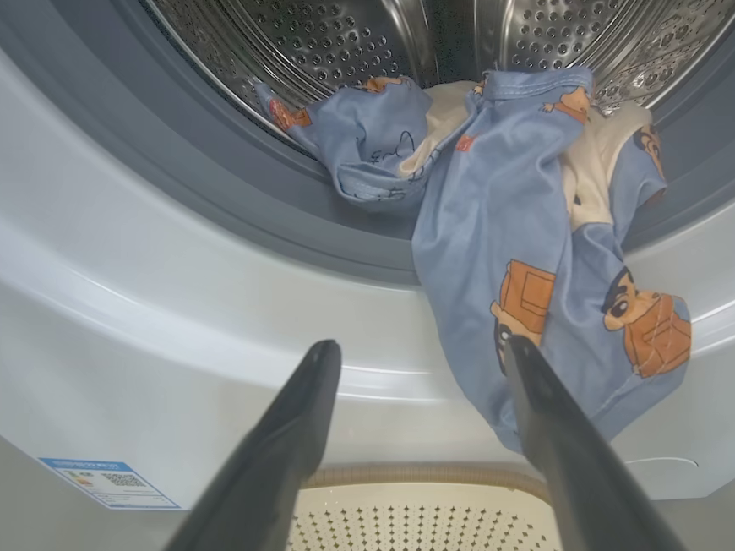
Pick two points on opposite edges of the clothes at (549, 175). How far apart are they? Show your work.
Physical span ≈ 12.5 cm
Edge pixels: (416, 270), (645, 108)
Apparent span = √((645 − 416)² + (270 − 108)²) = 281 px
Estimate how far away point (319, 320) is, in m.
0.225
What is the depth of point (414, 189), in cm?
18.9
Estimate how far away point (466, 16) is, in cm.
41.4
